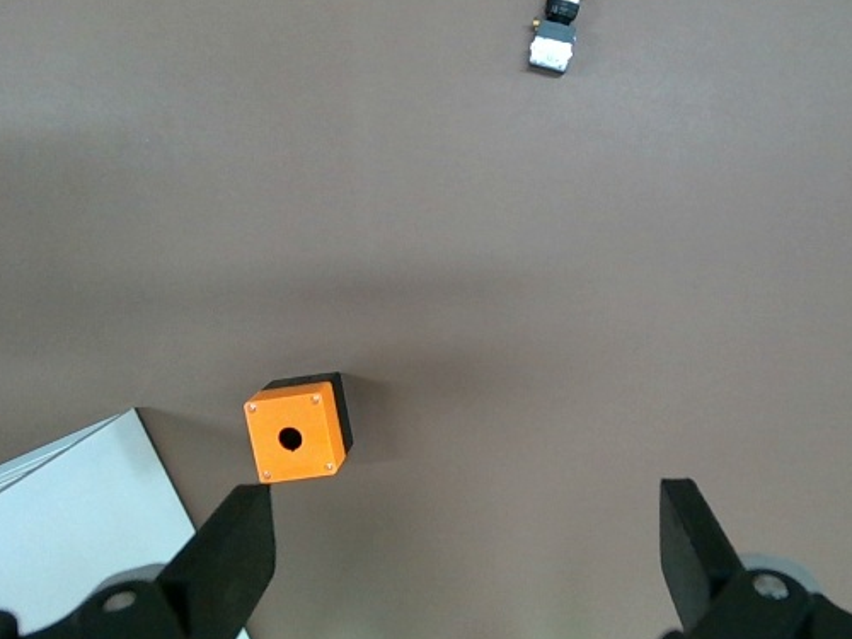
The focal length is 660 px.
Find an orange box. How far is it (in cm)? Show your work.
Pixel: (299, 425)
Endpoints: (251, 438), (348, 419)
Apparent span = √((348 − 251)² + (438 − 419)²) = 99 px
Real span ≈ 8.8 cm
Depth = focal length × real span ÷ apparent span = 660 × 8.8 ÷ 99 = 58.7 cm
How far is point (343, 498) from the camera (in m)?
0.666
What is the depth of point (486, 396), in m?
0.648
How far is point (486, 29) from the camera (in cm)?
59.9
